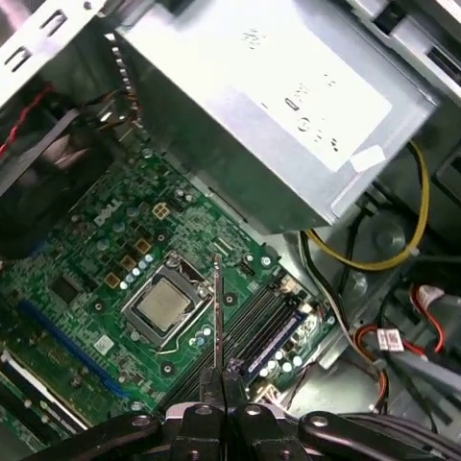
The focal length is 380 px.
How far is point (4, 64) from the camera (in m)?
0.155
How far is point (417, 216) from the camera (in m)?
0.317
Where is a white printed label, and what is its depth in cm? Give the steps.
Pixel: (289, 72)
Edge pixels: (242, 30), (364, 140)
Size in pixels = sqrt((364 - 242)^2 + (140 - 30)^2) = 164 px
True size ≈ 7.6 cm
Depth = focal length * true size / size in pixels = 380 * 7.6 / 164 = 17.6 cm
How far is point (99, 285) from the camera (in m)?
0.309
